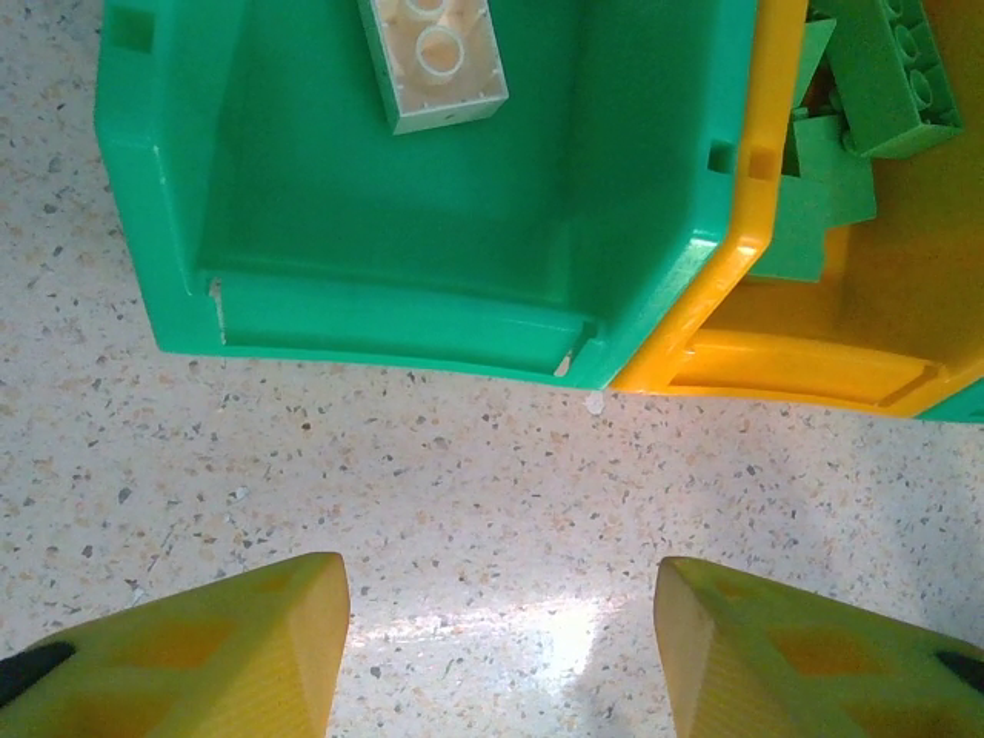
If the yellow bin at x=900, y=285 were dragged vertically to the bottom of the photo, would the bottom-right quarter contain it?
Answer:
yes
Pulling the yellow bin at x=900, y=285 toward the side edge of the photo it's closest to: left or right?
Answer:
right
